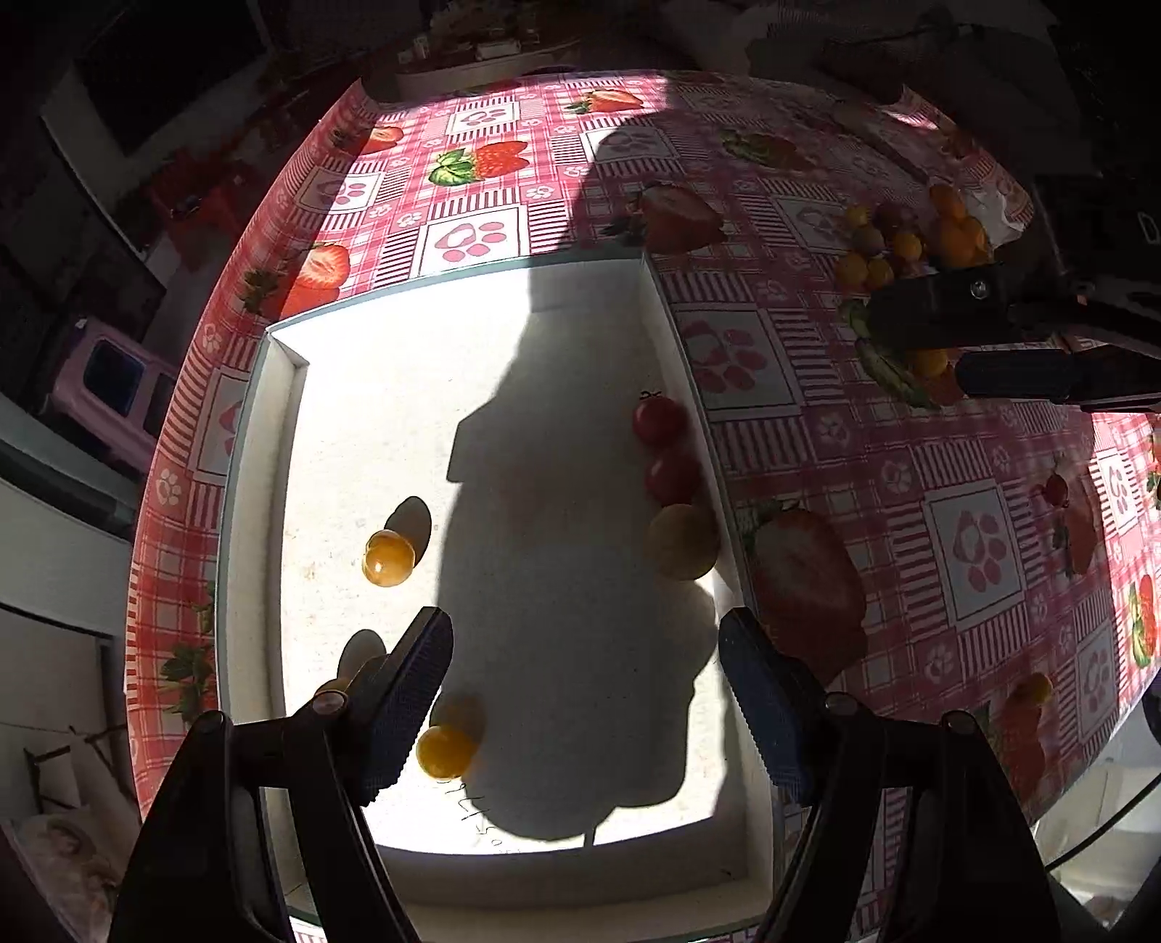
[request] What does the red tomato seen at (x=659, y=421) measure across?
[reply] Roughly 2.1 cm
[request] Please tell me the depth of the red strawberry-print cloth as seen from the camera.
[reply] Roughly 17.5 cm
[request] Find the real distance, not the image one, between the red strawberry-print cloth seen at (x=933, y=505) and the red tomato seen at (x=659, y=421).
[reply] Roughly 14.9 cm
